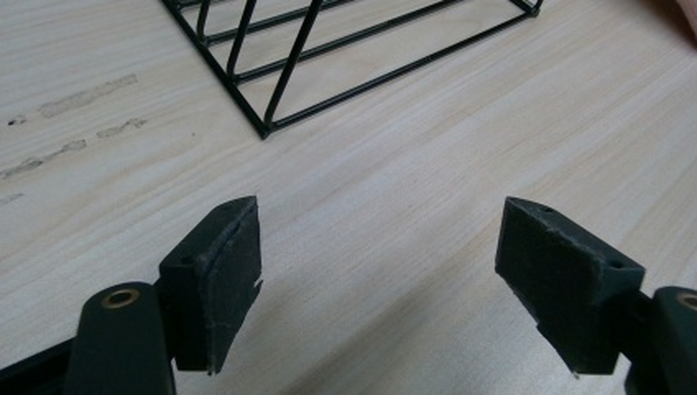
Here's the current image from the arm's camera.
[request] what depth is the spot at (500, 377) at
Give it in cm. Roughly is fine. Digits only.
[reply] 12
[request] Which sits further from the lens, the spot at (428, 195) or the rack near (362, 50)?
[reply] rack near (362, 50)
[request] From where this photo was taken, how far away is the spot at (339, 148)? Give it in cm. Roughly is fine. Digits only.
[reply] 16
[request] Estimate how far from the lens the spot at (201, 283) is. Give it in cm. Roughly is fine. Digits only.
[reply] 7
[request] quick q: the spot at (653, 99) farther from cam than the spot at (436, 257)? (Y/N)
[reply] Y
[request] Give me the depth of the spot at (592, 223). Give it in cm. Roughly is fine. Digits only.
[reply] 15
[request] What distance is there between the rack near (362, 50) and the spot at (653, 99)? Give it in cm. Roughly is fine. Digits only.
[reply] 16
